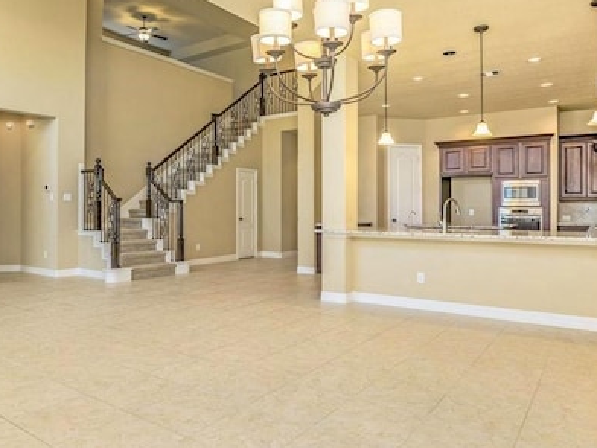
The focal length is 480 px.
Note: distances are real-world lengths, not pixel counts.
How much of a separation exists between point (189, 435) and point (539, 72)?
6.74 m

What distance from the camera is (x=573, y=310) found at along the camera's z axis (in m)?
4.97

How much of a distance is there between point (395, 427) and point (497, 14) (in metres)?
4.01

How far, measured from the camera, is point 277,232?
11.3 metres

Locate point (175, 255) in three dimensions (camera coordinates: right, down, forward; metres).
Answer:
(-2.27, 0.56, 8.74)

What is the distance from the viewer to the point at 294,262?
10.3m

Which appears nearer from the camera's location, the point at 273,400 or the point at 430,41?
the point at 273,400

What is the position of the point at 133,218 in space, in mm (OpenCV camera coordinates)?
(-3124, -109, 8844)

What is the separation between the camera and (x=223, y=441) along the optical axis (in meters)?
2.48

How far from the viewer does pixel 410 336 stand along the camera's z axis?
4547 millimetres

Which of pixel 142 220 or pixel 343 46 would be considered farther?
pixel 142 220

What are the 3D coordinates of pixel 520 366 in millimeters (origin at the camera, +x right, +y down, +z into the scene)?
(1642, 1052, 3749)

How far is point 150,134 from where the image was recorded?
9651 millimetres

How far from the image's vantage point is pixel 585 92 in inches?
320

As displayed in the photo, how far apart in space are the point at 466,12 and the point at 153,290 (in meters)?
5.16

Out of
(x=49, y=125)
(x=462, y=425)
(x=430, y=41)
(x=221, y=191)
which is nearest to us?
(x=462, y=425)

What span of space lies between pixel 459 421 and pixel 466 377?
2.50ft

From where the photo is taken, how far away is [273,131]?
36.2ft

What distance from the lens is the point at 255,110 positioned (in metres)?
11.3

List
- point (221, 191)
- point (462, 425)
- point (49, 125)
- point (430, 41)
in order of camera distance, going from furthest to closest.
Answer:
point (221, 191), point (49, 125), point (430, 41), point (462, 425)

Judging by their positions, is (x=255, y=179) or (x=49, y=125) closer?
(x=49, y=125)

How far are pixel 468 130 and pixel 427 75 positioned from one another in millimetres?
3743

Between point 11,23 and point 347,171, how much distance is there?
5.60m
